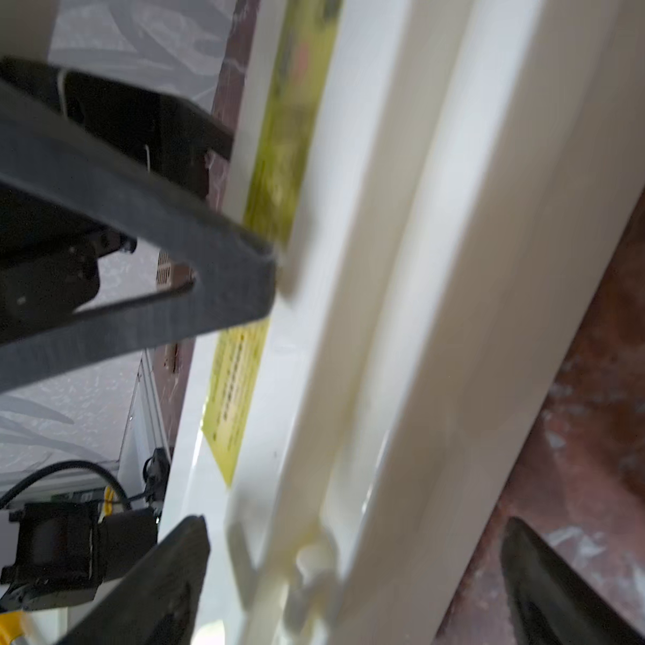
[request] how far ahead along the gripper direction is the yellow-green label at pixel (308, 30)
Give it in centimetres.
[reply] Estimated 4.2cm.
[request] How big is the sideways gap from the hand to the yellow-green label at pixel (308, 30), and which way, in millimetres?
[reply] Approximately 11mm left.
